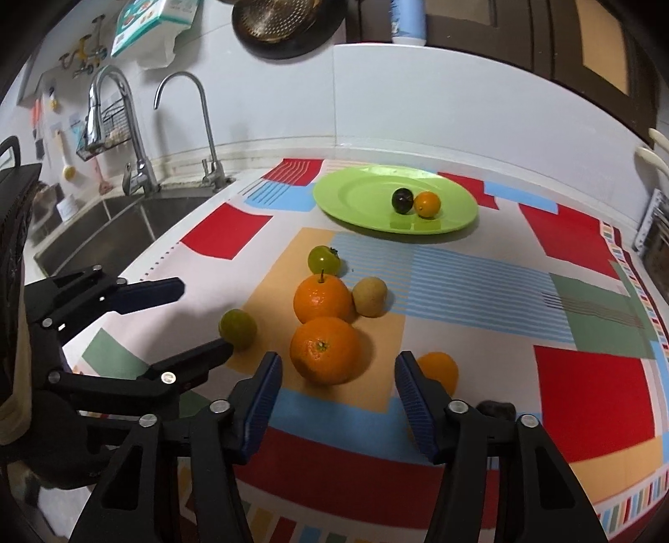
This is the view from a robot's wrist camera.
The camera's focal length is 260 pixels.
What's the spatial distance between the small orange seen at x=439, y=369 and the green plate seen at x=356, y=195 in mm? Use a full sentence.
The actual distance between the small orange seen at x=439, y=369 and the green plate seen at x=356, y=195 is close to 270 millimetres.
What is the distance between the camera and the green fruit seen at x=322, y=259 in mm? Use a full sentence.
The camera is separated from the green fruit seen at x=322, y=259 by 210 millimetres.
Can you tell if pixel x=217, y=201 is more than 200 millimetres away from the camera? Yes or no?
yes
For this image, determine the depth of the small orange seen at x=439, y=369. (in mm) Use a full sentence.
Looking through the camera, the small orange seen at x=439, y=369 is about 123 millimetres away.
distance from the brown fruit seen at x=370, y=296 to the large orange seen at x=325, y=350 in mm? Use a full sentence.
The real-world distance between the brown fruit seen at x=370, y=296 and the large orange seen at x=325, y=350 is approximately 58 millimetres.
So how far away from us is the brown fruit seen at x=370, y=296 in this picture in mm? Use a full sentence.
The range from the camera to the brown fruit seen at x=370, y=296 is 175 millimetres.
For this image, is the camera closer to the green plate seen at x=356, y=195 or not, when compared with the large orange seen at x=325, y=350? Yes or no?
no
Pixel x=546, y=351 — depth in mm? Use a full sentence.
From the viewpoint of this photo, pixel x=546, y=351 is 147 millimetres away.
